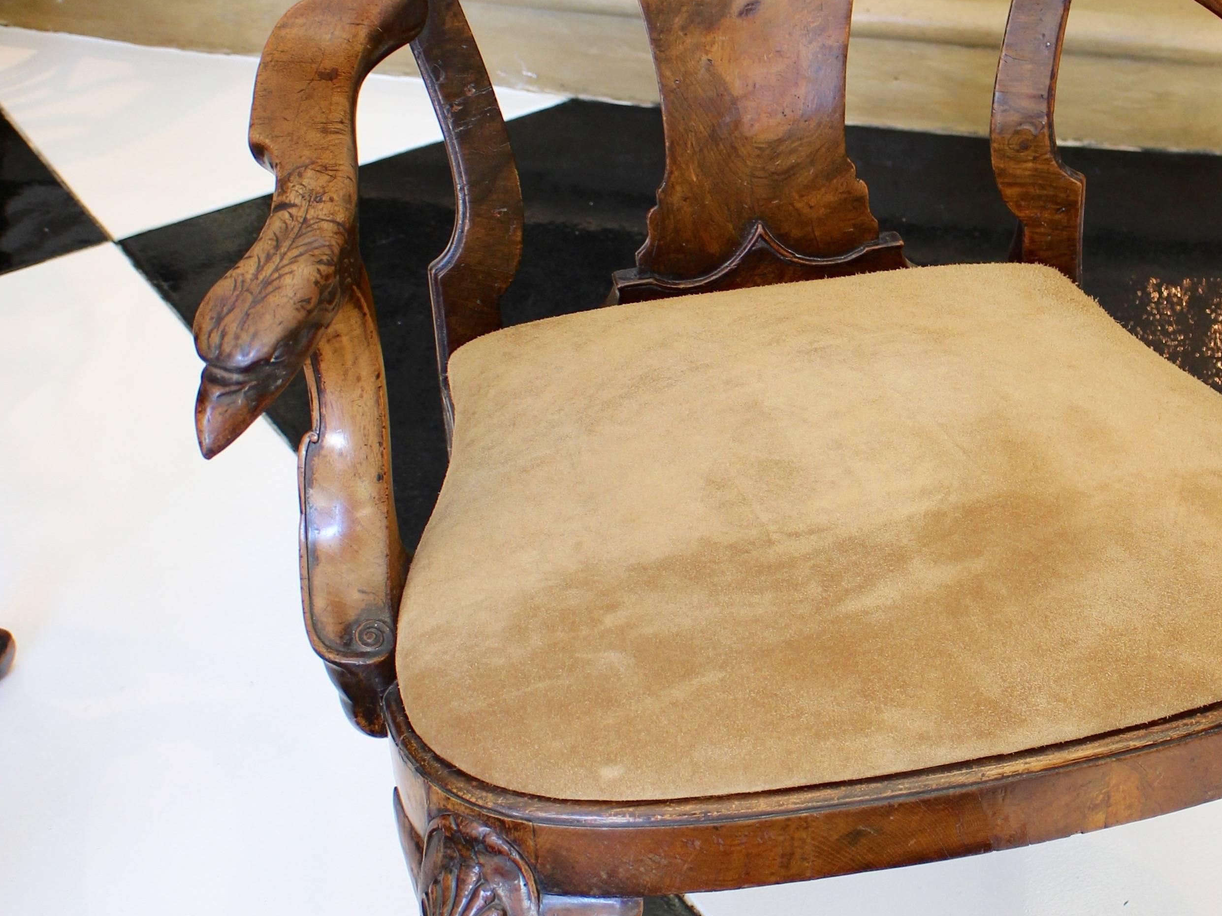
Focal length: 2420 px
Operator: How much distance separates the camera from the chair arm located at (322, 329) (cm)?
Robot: 126.1 centimeters
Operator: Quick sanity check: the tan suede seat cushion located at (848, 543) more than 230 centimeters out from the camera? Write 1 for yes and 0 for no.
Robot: 0
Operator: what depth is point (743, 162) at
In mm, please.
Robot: 1705 millimeters
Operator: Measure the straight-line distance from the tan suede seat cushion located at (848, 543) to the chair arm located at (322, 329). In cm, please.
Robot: 31.8 centimeters
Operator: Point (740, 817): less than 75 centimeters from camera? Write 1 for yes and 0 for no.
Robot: 0
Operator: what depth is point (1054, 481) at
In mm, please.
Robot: 1408 millimeters
